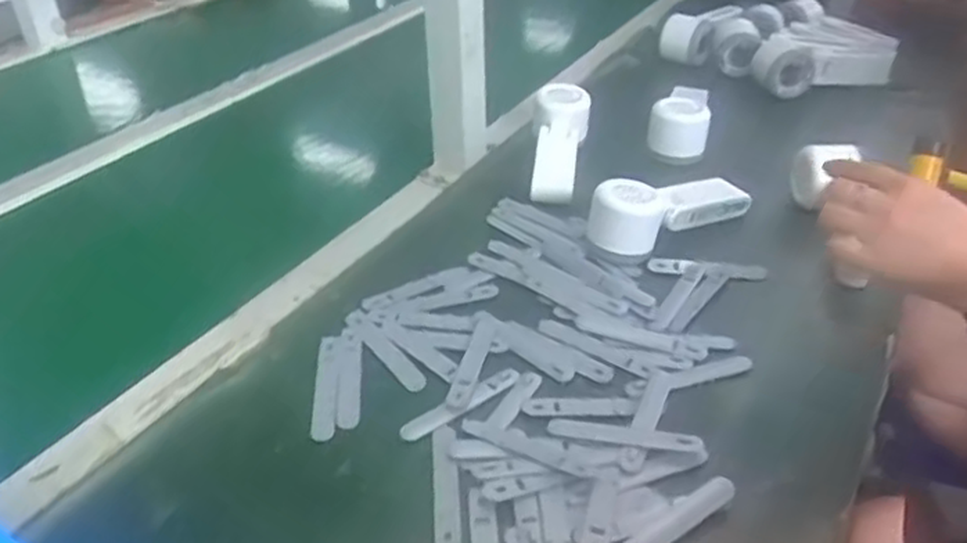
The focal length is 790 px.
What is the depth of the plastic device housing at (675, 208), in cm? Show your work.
Endpoints: (588, 212), (748, 210)
Real size ≈ 13.7 cm
Size in the image = sqrt((748 - 588)^2 + (212 - 210)^2) = 160 px
Distance = focal length * real size / size in the image = 790 * 13.7 / 160 = 67.6 cm
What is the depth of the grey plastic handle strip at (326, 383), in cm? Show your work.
Endpoints: (327, 337), (322, 441)
Real size ≈ 7.2 cm
Size in the image = sqrt((327 - 322)^2 + (441 - 337)^2) = 104 px
Distance = focal length * real size / size in the image = 790 * 7.2 / 104 = 54.7 cm
